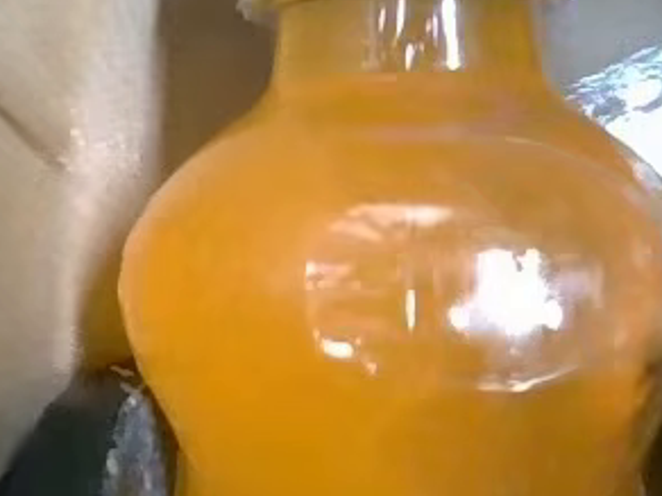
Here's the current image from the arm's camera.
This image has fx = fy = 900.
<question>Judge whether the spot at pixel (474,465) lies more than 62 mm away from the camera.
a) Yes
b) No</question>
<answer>a) Yes</answer>
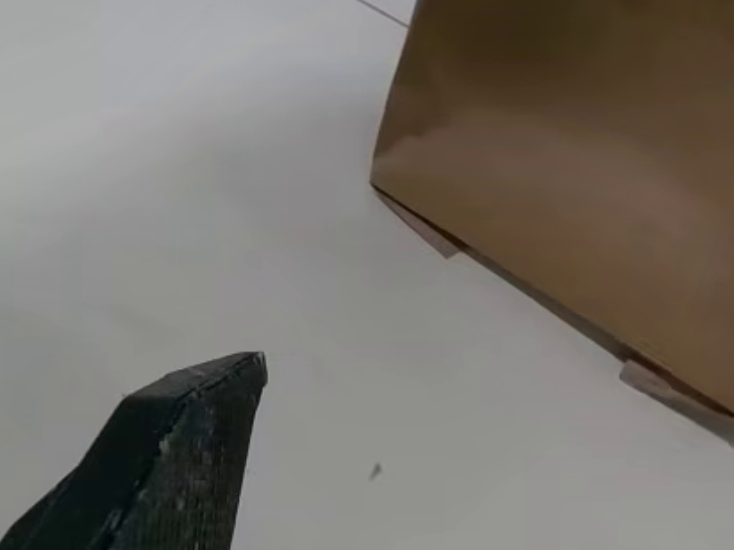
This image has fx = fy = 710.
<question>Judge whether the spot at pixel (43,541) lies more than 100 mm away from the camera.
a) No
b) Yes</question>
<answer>a) No</answer>
